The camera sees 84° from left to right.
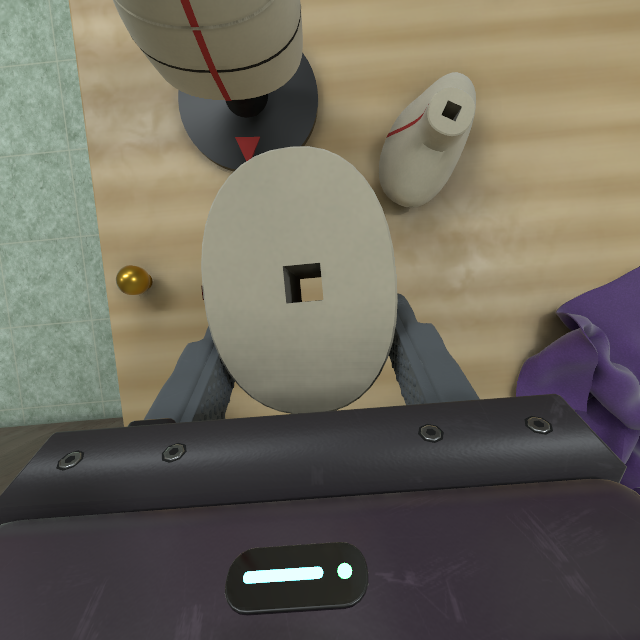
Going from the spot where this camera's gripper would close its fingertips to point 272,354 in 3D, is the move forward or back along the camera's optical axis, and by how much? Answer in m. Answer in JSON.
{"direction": "back", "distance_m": 0.041}

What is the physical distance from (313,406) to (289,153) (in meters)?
0.086

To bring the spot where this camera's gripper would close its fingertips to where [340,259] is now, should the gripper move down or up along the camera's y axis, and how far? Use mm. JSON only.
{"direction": "up", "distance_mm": 20}

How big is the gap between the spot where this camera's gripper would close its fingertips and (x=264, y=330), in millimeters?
44

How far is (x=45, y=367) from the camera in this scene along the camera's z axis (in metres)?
1.193

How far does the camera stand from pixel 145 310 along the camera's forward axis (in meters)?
0.390

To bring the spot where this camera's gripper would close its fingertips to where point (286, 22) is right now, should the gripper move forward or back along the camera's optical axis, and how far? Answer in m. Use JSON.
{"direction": "forward", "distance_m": 0.071}

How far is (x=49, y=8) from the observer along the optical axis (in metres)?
1.117

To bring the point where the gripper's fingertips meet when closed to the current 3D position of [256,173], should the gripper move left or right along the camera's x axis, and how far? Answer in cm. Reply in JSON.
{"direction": "left", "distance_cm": 1.7}

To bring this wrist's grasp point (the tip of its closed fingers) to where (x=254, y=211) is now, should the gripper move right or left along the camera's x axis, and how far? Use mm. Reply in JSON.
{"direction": "left", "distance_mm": 18}

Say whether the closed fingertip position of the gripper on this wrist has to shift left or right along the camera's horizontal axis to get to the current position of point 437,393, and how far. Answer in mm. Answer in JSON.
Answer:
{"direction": "right", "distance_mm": 36}

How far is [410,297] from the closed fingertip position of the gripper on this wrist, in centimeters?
24.5

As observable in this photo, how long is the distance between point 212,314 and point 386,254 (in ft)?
0.206

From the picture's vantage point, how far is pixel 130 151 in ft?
1.244

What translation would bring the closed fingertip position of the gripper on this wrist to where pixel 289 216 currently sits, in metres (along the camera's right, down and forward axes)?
(-0.006, -0.035, -0.044)

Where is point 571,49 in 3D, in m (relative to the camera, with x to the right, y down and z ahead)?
(0.259, -0.278, 0.366)

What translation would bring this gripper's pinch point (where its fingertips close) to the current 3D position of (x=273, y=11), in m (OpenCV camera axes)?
(-0.025, -0.192, 0.058)

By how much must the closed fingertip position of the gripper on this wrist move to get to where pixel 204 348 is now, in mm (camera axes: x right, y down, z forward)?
(-38, 10, -36)

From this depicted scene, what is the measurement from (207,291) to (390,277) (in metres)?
0.063

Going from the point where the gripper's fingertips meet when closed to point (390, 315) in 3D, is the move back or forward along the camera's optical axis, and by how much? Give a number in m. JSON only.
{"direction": "back", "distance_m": 0.043}
